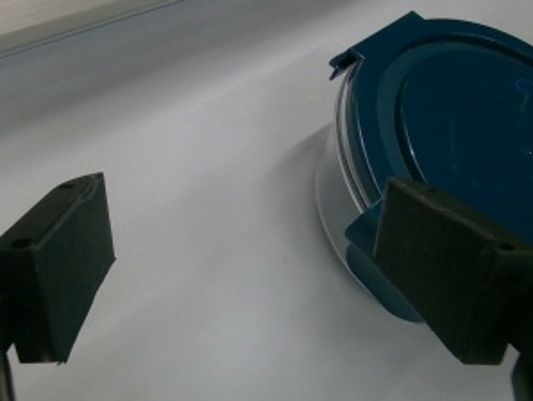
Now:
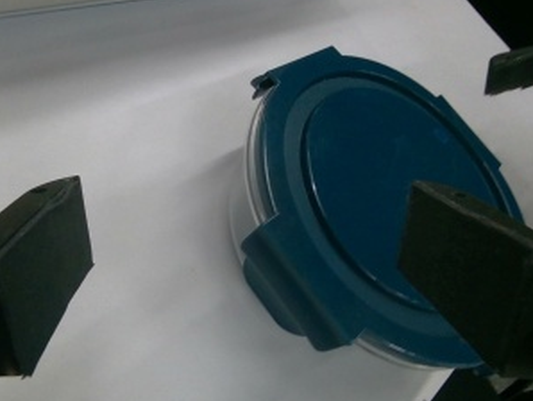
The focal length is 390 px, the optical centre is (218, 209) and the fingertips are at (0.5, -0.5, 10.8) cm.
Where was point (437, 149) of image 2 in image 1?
out of view
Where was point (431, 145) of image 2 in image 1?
out of view
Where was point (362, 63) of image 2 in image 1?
[449, 24]
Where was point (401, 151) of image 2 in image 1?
[505, 113]
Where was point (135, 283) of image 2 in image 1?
[227, 278]
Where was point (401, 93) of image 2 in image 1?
[496, 51]
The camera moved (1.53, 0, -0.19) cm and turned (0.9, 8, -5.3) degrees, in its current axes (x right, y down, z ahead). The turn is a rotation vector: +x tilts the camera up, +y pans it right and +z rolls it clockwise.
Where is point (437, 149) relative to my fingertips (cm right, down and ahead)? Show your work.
In image 1: out of view, so can't triangulate
Depth ≈ 19.0 cm
Right of the camera ≈ 10.8 cm
Down from the camera ≈ -3.0 cm
Offset = (right, down, depth) - fingertips = (10.8, -3.0, 19.0) - (0.5, -0.5, 10.8) = (10.3, -2.5, 8.2) cm
If I closed now, would that point be between the fingertips? no
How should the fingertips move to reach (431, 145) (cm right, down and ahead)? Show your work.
In image 1: out of view, so can't triangulate
Depth ≈ 18.9 cm
Right of the camera = (x - centre x) × depth / focal length = (431 - 218) × 18.9 / 390 = 10.3 cm
Down from the camera = (y - centre y) × depth / focal length = (145 - 209) × 18.9 / 390 = -3.1 cm
Offset = (right, down, depth) - fingertips = (10.3, -3.1, 18.9) - (0.5, -0.5, 10.8) = (9.8, -2.6, 8.1) cm
If I closed now, would that point be between the fingertips? no
